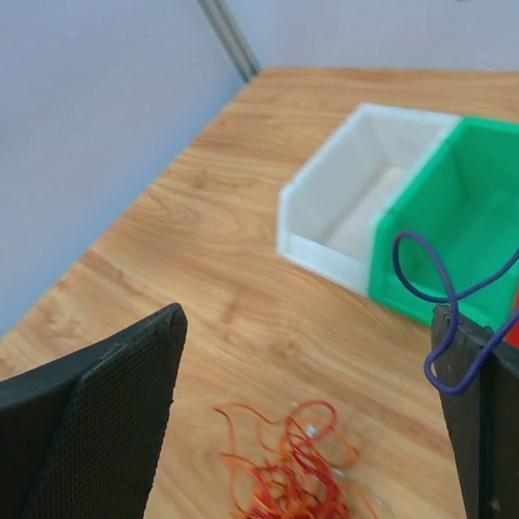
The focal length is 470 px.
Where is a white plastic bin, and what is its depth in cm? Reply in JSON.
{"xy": [346, 186], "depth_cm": 50.6}
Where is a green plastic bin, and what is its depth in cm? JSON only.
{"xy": [502, 164], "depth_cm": 42.2}
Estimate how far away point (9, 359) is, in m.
0.589
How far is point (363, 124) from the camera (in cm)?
49.4
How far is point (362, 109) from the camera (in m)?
0.494
